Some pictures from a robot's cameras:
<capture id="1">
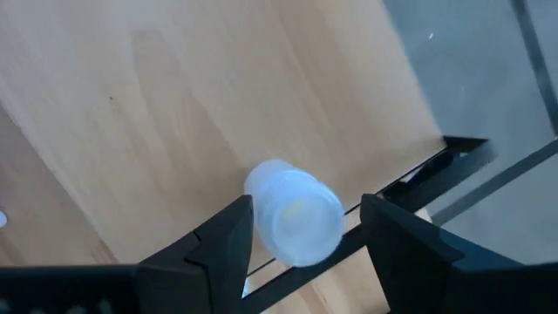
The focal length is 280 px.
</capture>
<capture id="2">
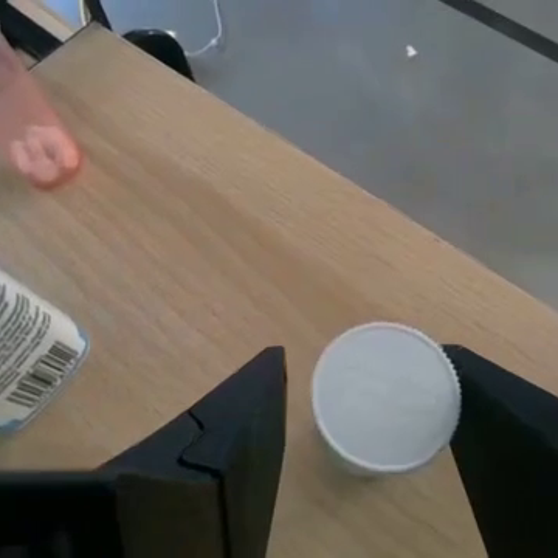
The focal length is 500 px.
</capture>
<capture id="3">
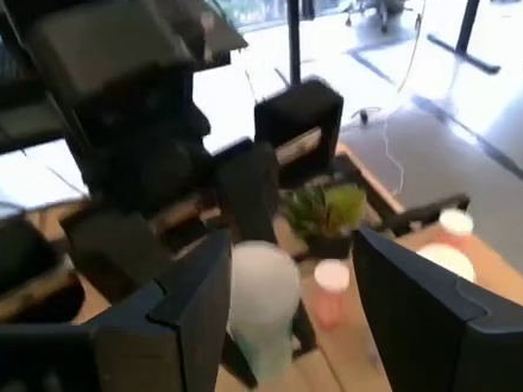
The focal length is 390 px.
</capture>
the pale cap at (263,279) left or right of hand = Left.
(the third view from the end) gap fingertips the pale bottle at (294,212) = 12 mm.
